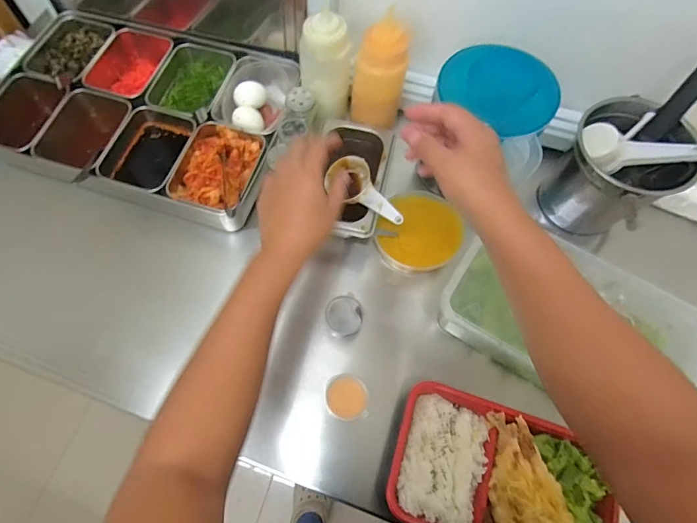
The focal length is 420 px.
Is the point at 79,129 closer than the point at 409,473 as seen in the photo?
No

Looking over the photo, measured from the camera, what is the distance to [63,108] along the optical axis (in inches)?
23.23

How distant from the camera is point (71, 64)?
0.654 meters

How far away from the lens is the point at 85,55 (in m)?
0.671

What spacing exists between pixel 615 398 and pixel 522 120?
309mm

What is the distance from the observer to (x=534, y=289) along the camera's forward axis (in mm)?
336

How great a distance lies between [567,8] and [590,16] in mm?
30

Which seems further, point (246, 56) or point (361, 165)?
point (246, 56)

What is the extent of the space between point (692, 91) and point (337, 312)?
20.01 inches

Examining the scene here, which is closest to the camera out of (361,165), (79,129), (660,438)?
(660,438)

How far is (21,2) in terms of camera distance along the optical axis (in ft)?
2.485

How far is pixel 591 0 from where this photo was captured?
560 mm

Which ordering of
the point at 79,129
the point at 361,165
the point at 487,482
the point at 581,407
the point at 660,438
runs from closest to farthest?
1. the point at 660,438
2. the point at 581,407
3. the point at 487,482
4. the point at 361,165
5. the point at 79,129

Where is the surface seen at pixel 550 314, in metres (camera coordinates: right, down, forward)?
(0.150, 0.040, 0.331)

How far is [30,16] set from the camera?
2.549ft

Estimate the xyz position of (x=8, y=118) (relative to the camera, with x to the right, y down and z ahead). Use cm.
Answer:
(-53.0, -22.3, 59.8)

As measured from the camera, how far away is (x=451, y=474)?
436mm

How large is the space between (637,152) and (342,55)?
0.374 metres

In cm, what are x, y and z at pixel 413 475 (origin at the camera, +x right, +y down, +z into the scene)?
(6.5, 22.2, 44.3)

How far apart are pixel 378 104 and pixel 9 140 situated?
0.568m

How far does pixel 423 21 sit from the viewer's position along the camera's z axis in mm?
614

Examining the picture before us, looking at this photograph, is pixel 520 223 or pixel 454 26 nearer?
pixel 520 223

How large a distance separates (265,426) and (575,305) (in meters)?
0.421
